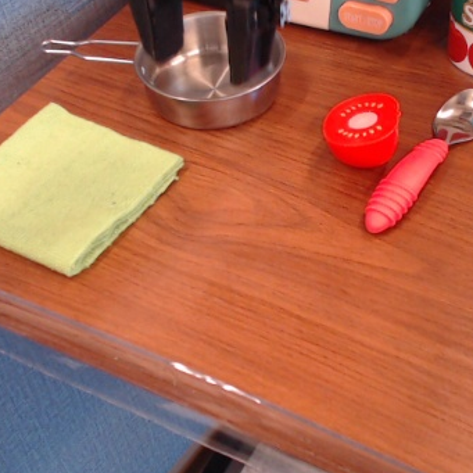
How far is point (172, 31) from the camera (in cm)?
47.2
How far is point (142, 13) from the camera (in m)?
0.450
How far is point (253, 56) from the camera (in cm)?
43.4
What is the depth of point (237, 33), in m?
0.425
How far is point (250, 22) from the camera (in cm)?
41.9
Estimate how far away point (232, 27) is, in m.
0.425
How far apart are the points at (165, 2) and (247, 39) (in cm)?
6.4
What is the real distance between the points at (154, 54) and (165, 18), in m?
0.021
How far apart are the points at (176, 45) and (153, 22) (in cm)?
2.8
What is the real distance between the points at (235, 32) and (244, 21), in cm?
1.0
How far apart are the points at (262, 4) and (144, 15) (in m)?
0.072
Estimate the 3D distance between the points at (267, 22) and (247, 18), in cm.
1.2
